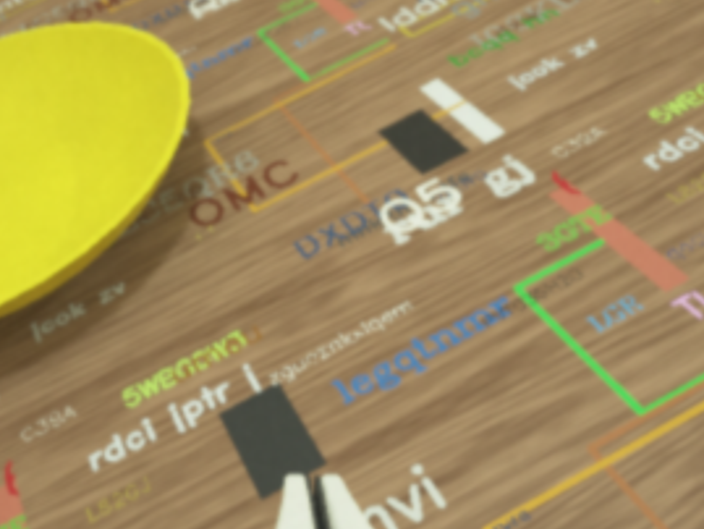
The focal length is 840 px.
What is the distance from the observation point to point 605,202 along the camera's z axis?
27.2 centimetres

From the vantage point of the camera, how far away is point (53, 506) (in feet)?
0.763

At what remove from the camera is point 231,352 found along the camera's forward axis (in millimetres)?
260

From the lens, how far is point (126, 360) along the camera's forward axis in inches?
10.46

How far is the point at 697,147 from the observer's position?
281 mm

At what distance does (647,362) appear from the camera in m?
0.231
